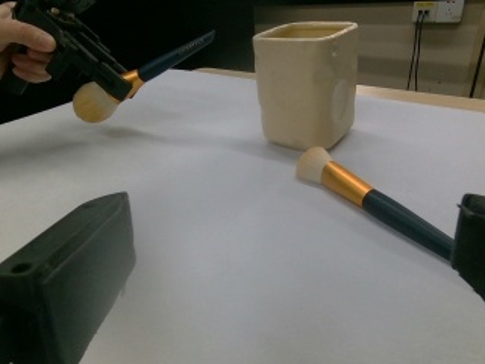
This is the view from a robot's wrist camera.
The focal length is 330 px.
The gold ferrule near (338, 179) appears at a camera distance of 0.26 meters.
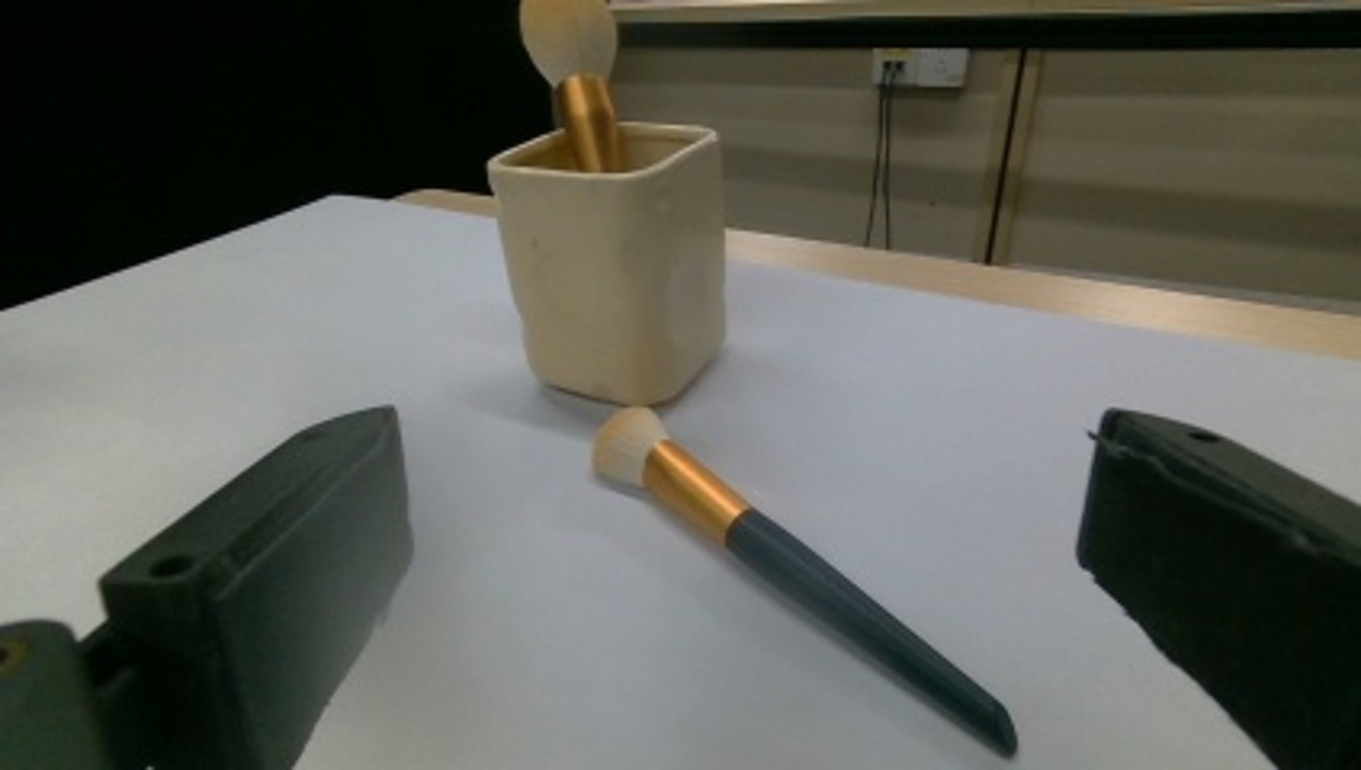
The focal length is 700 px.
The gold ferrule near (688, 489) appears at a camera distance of 0.25 meters.
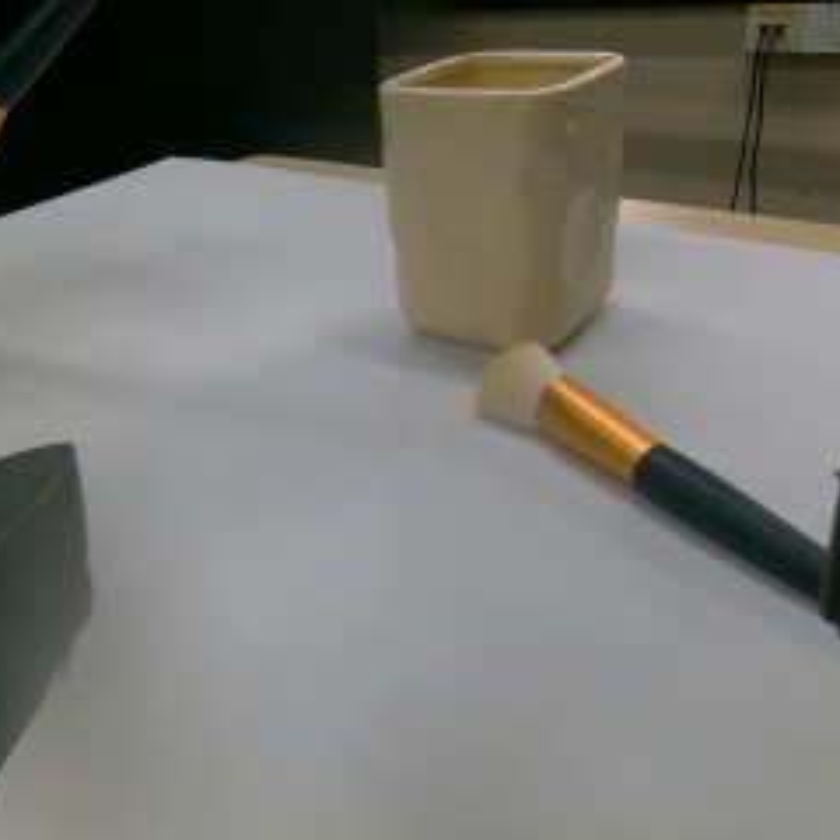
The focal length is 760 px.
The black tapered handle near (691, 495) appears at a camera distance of 0.22 meters.
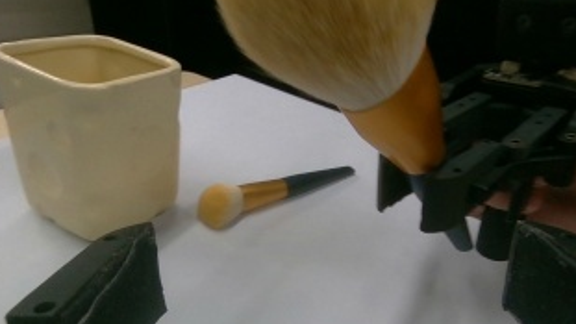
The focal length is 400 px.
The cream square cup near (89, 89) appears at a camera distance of 0.20 meters.
